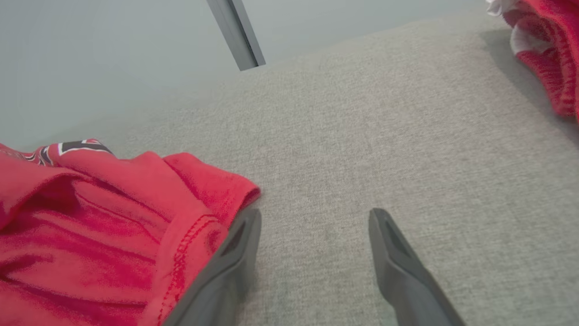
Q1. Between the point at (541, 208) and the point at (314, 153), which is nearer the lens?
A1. point at (541, 208)

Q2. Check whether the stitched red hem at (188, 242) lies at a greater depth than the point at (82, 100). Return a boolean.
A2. false

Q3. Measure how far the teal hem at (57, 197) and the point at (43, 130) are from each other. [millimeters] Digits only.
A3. not visible

